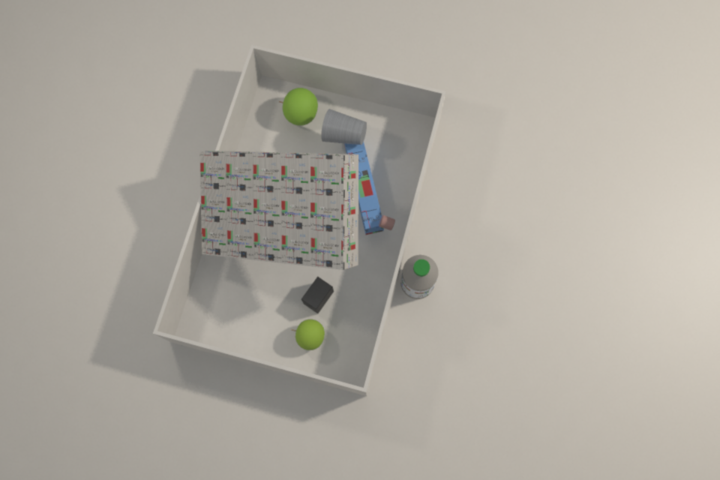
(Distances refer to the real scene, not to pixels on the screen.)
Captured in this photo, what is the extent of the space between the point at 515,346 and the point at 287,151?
61.1cm

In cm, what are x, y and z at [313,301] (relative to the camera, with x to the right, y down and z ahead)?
(-8.9, 11.7, 145.2)

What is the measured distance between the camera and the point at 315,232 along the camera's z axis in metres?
1.317

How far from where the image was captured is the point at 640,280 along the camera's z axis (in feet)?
4.952

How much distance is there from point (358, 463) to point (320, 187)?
0.531 meters

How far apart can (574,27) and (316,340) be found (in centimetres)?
88.0

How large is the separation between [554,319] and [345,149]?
54.5 cm

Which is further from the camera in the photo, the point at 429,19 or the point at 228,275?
the point at 429,19

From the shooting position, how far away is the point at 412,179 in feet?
5.145

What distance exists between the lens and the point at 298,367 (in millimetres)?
1474

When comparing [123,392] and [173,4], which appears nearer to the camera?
[123,392]

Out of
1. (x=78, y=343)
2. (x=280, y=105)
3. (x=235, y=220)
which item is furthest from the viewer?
(x=280, y=105)

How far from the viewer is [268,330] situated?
149.3 cm

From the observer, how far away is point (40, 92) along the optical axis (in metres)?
1.635

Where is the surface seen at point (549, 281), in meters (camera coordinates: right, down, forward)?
(0.376, 0.083, 1.512)

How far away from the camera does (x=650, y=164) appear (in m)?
1.571

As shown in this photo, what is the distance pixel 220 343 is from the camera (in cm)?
148.8
